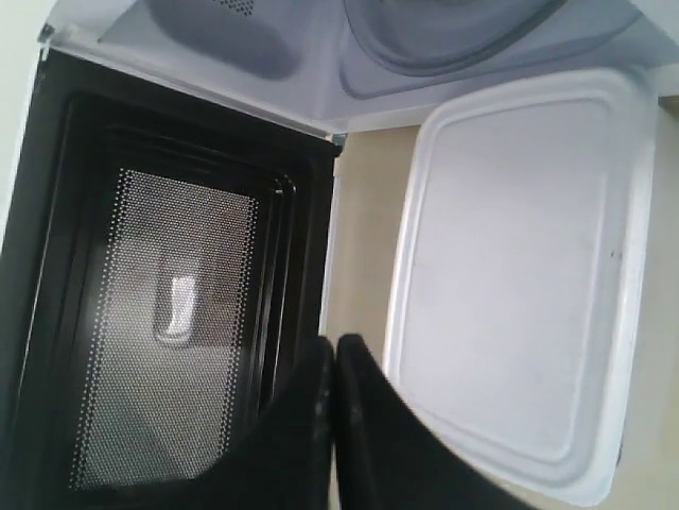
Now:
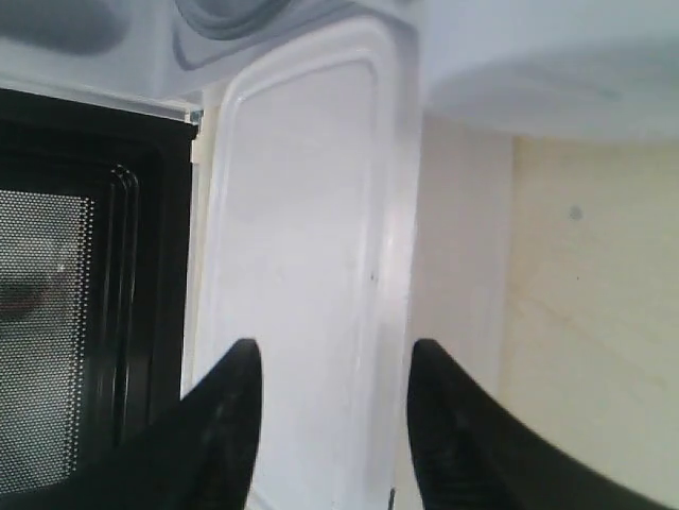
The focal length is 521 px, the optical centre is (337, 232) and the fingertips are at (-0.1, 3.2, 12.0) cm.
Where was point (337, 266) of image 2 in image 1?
[570, 249]
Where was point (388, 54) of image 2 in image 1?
[625, 96]
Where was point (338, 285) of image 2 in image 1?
[572, 263]
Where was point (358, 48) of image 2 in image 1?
[589, 90]
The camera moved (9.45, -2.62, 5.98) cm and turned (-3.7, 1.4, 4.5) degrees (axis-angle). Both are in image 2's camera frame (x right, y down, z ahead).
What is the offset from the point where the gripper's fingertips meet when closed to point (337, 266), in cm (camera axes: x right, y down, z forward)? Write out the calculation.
In image 1: (570, 249)
Lens distortion: small
With the camera's turn undone = (570, 249) rotated by (3.7, -1.4, -4.5) degrees = (554, 198)
Parallax in x = 554 - 337 = 217 px
Pixels from centre = 554 - 337 = 217 px
Depth = (focal length × move right - pixels from centre × move ahead) / parallax = (521 × 9.45 - 217 × 5.98) / 217 = (4923.45 - 1297.66) / 217 = 3625.79 / 217 = 16.7 cm
Right of the camera = (x - centre x) × depth / focal length = (337 - 337) × 16.7 / 521 = 0.0 cm
Down from the camera = (y - centre y) × depth / focal length = (266 - 232) × 16.7 / 521 = 1.1 cm
Offset = (right, down, depth) - fingertips = (0.0, 1.1, 16.7) - (-0.1, 3.2, 12.0) = (0.1, -2.1, 4.7) cm
Would closing now pinch that exact spot? no
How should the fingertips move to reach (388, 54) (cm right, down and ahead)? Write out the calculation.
In image 1: (625, 96)
Lens distortion: small
With the camera's turn undone = (625, 96) rotated by (3.7, -1.4, -4.5) degrees = (601, 39)
Parallax in x = 601 - 388 = 213 px
Pixels from centre = 601 - 337 = 264 px
Depth = (focal length × move right - pixels from centre × move ahead) / parallax = (521 × 9.45 - 264 × 5.98) / 213 = (4923.45 - 1578.72) / 213 = 3344.73 / 213 = 15.7 cm
Right of the camera = (x - centre x) × depth / focal length = (388 - 337) × 15.7 / 521 = 1.5 cm
Down from the camera = (y - centre y) × depth / focal length = (54 - 232) × 15.7 / 521 = -5.4 cm
Offset = (right, down, depth) - fingertips = (1.5, -5.4, 15.7) - (-0.1, 3.2, 12.0) = (1.6, -8.6, 3.7) cm
Would closing now pinch that exact spot? no
